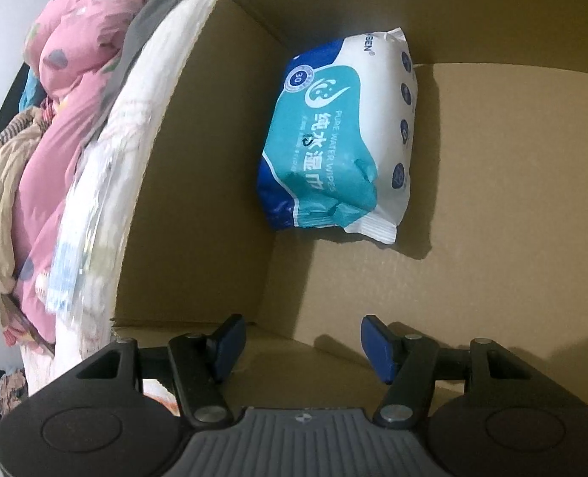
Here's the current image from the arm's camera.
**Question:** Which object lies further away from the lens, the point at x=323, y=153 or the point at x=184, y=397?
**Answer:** The point at x=323, y=153 is more distant.

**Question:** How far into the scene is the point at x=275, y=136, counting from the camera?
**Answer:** About 169 millimeters.

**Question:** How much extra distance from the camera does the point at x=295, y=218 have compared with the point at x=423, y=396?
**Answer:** 112 millimeters behind.

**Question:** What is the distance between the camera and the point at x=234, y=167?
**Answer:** It's about 185 millimeters away.

